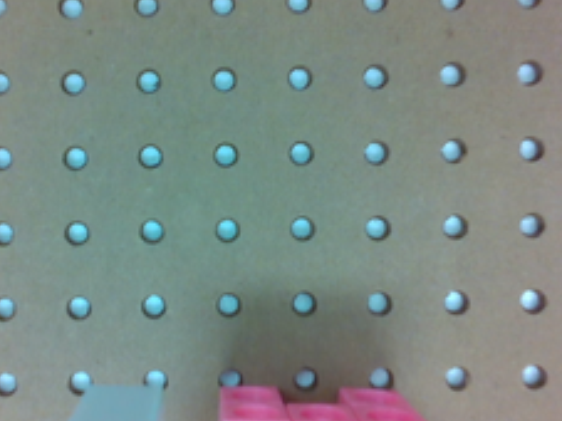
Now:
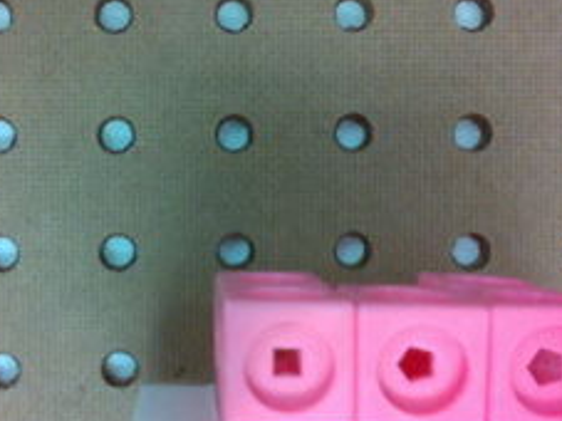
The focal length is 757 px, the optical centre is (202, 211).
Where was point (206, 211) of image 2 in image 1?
[211, 355]
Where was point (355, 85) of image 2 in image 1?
[305, 274]
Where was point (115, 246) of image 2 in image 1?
[153, 377]
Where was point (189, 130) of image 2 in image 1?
[200, 303]
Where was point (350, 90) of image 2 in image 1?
[302, 277]
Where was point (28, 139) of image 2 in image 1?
[98, 311]
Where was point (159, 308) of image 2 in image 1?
[182, 417]
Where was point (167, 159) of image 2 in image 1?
[186, 322]
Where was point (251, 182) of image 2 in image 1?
[240, 336]
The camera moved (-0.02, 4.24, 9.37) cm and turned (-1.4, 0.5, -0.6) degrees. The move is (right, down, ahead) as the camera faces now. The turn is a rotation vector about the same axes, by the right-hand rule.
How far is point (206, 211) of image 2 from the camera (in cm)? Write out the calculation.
Same point in image 1: (211, 355)
Lens distortion: small
With the camera's turn undone = (211, 355) rotated by (1.4, -0.5, 0.6) degrees = (203, 336)
Shift in y = 336 − 211 = 125 px
Pixels from centre = 336 − 211 = 125 px
Depth = (focal length × move down − pixels from centre × move ahead) / shift = (757 × 4.24 − 125 × 9.37) / 125 = (3209.68 − 1171.25) / 125 = 2038.43 / 125 = 16.3 cm
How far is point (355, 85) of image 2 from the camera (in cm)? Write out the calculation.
Same point in image 1: (305, 274)
Lens distortion: small
With the camera's turn undone = (305, 274) rotated by (1.4, -0.5, 0.6) degrees = (298, 256)
Shift in y = 256 − 85 = 171 px
Pixels from centre = 256 − 211 = 45 px
Depth = (focal length × move down − pixels from centre × move ahead) / shift = (757 × 4.24 − 45 × 9.37) / 171 = (3209.68 − 421.65) / 171 = 2788.03 / 171 = 16.3 cm
